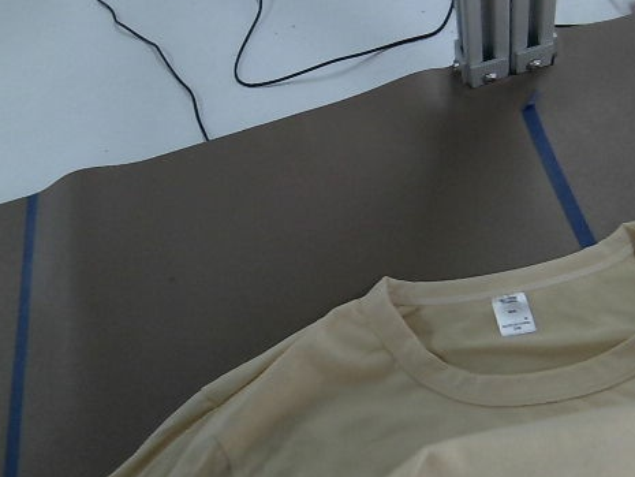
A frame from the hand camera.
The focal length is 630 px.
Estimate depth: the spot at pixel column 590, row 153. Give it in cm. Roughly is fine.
42 cm.

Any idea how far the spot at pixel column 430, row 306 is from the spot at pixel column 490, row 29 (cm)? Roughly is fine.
19 cm.

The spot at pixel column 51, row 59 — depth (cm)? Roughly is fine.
78 cm.

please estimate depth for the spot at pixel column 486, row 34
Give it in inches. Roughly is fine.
17 in.

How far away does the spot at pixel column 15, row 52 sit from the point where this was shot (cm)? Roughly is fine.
81 cm.

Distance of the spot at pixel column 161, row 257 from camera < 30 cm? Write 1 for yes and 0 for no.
0

